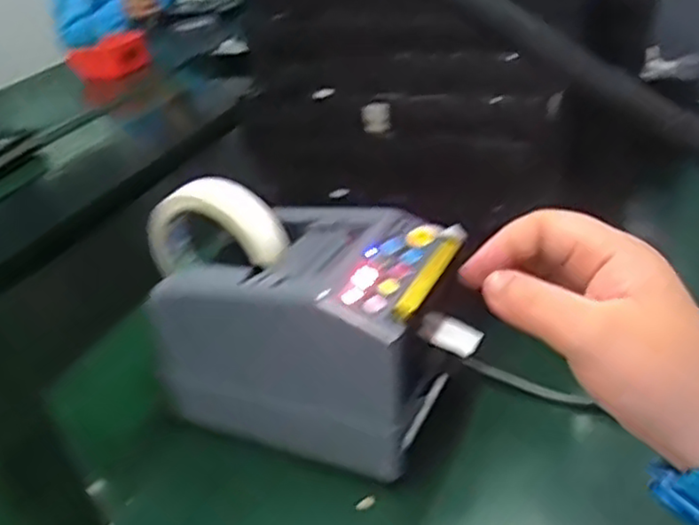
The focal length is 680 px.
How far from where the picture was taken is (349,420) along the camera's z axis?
1.315 ft

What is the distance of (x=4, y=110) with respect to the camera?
4.582 ft

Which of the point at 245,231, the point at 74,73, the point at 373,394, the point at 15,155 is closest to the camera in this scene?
the point at 373,394

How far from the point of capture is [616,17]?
1.840 ft

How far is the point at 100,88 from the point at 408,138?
1212 millimetres

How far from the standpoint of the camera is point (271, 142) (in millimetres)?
548

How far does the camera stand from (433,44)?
1.619 ft

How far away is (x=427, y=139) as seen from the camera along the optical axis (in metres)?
0.493

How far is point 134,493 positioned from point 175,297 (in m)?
0.136

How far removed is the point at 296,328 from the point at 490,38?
0.833ft

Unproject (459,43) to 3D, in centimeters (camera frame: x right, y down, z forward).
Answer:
(7.9, -15.7, 48.9)

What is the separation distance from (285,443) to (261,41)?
292mm

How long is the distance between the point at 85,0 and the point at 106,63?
0.366 meters

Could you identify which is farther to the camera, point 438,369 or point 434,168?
point 434,168

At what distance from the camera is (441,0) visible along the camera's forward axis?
1.575ft

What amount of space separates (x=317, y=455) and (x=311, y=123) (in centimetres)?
25.0

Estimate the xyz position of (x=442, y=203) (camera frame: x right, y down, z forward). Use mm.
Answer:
(70, -45, 516)

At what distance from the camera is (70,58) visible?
1.470 m

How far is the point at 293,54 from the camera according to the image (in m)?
0.509

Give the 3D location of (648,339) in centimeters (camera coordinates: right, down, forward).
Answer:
(11.3, 2.9, 25.7)

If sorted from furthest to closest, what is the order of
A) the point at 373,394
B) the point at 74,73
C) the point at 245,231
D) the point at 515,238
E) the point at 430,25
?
the point at 74,73, the point at 430,25, the point at 245,231, the point at 373,394, the point at 515,238

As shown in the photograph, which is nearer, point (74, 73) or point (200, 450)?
point (200, 450)

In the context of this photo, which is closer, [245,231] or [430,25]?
[245,231]
